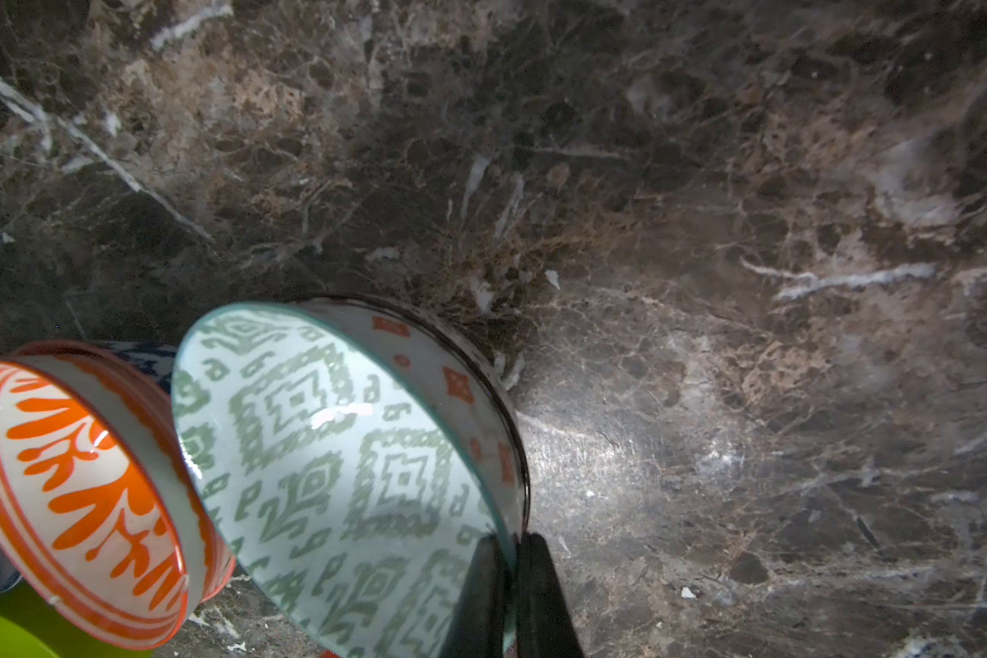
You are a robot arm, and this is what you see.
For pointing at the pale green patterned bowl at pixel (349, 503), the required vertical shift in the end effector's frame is down.
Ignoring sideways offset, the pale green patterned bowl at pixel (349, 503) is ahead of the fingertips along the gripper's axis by 3.3 cm.
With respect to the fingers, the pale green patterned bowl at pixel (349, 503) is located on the left.
